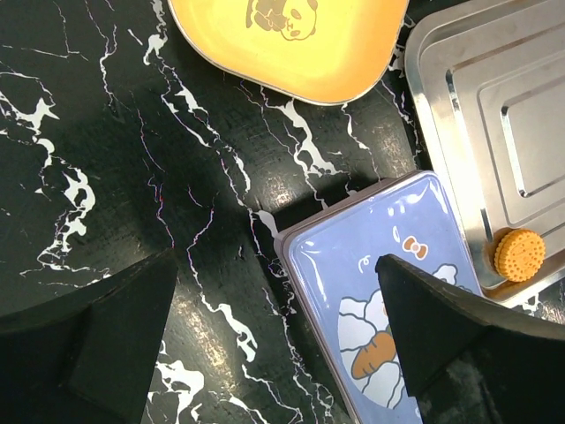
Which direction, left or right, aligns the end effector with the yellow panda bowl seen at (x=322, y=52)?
The yellow panda bowl seen at (x=322, y=52)? right.
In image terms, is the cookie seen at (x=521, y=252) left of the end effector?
no
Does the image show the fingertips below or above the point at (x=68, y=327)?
In the image, the fingertips are above the point at (x=68, y=327).
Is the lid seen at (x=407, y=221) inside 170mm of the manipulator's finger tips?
yes
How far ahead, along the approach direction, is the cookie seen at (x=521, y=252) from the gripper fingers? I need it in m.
0.090m in the pointing direction.
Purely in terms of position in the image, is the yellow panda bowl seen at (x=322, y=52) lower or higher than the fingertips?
The yellow panda bowl seen at (x=322, y=52) is higher in the image.
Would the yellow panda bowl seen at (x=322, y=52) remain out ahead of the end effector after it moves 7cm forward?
yes
